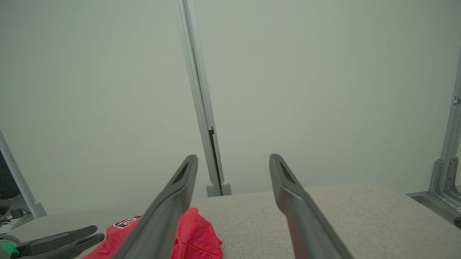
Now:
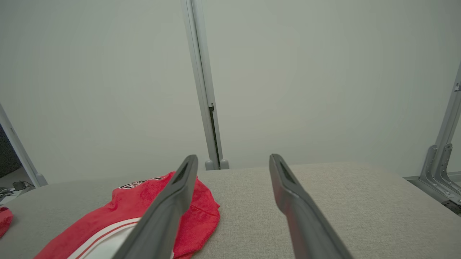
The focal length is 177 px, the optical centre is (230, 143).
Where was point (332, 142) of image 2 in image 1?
[335, 161]
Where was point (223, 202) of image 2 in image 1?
[226, 236]
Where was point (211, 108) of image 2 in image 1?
[211, 131]
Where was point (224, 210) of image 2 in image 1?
[227, 246]
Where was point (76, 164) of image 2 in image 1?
[75, 191]
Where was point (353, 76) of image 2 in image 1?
[351, 94]
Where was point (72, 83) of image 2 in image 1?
[73, 111]
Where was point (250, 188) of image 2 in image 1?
[253, 218]
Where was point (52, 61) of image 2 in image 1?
[53, 91]
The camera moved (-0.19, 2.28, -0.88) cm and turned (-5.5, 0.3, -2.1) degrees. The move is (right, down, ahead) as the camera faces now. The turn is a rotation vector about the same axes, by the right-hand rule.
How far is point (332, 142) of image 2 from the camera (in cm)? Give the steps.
Same point in image 1: (335, 161)
Lens distortion: small
With the camera's turn undone = (335, 161) rotated by (5.5, -0.3, 2.1) degrees = (333, 148)
Shift in y = 148 - 142 = 6 px, too small to triangulate
Depth by eye ~ 76.5 cm
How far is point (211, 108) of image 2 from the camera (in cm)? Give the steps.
Same point in image 1: (211, 131)
Lens distortion: small
With the camera's turn undone = (211, 131) rotated by (5.5, -0.3, 2.1) degrees = (211, 113)
Shift in y = 113 - 108 = 5 px, too small to triangulate
Depth by eye ~ 75.6 cm
